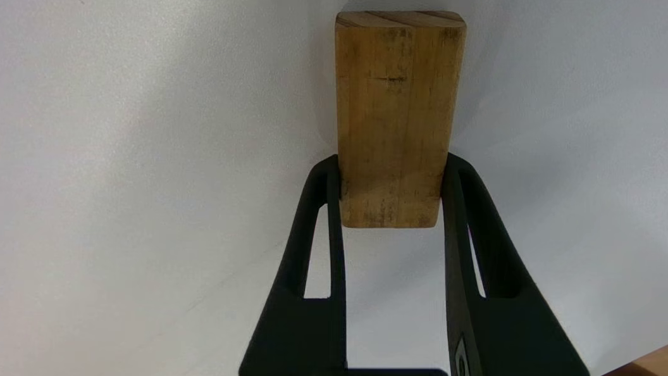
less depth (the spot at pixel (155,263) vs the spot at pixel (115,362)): spot at pixel (155,263)
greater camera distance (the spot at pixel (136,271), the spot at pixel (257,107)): spot at pixel (136,271)
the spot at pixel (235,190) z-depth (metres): 0.202
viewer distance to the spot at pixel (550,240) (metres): 0.220
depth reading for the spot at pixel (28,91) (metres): 0.173
